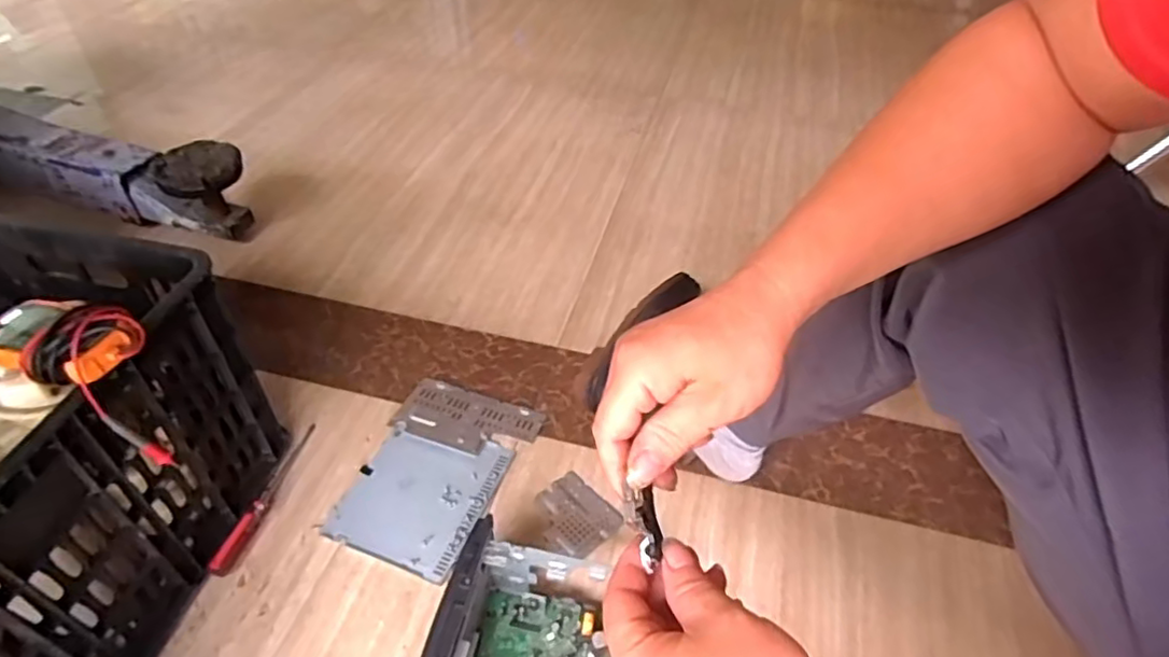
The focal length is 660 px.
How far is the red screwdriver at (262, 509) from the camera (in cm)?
75.2
